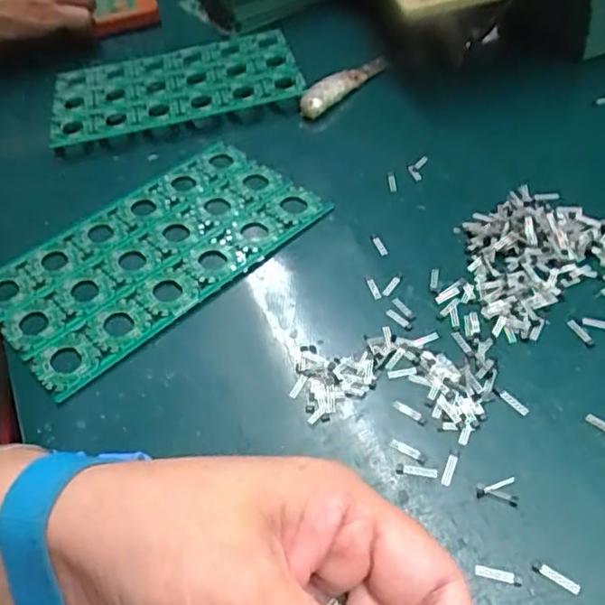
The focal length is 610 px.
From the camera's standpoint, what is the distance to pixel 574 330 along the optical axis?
31.3cm

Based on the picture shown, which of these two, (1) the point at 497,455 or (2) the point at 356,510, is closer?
(2) the point at 356,510

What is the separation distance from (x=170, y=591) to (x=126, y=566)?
1.5 centimetres

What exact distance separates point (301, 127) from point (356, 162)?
0.065 m

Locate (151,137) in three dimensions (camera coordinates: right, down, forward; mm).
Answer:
(-124, -135, 499)

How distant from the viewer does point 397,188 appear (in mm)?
416

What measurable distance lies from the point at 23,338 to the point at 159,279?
0.275 ft

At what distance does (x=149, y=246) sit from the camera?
39.3 cm

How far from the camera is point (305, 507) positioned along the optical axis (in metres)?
0.174

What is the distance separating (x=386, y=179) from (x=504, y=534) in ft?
0.837

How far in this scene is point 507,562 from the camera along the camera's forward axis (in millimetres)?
241

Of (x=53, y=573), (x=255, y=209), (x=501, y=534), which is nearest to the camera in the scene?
(x=53, y=573)

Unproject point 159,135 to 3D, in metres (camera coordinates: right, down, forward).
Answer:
(-0.117, -0.136, 0.496)

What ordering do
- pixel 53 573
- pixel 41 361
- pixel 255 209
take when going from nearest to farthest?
pixel 53 573 → pixel 41 361 → pixel 255 209

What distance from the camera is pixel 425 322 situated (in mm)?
331

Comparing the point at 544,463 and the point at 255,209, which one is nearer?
the point at 544,463

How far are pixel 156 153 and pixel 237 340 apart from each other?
22.3 centimetres

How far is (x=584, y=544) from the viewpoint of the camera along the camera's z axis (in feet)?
0.797

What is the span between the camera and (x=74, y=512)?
0.175m

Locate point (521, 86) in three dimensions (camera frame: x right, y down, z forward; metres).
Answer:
(0.186, -0.184, 0.517)

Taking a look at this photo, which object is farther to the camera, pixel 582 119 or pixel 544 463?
pixel 582 119

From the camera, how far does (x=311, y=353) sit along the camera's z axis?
32.3cm

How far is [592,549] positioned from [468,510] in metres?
0.049
